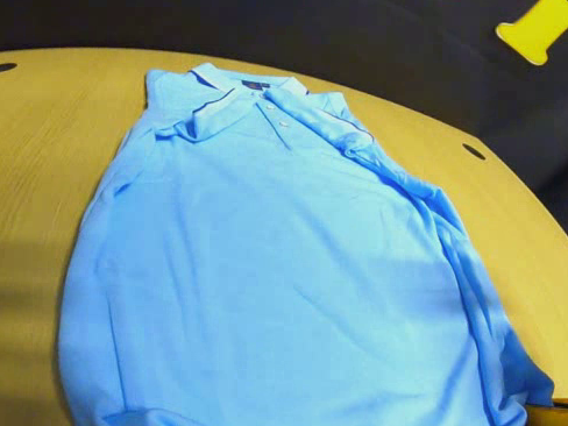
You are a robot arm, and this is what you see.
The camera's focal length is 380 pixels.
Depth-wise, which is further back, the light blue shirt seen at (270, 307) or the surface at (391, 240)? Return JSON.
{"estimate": "surface at (391, 240)"}
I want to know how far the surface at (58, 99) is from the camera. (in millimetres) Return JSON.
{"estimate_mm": 340}
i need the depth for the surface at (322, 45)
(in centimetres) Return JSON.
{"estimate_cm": 59.5}
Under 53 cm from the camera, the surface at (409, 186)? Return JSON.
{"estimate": true}
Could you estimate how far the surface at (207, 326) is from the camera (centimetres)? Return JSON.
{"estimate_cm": 17.6}
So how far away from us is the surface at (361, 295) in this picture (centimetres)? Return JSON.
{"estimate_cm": 23.3}
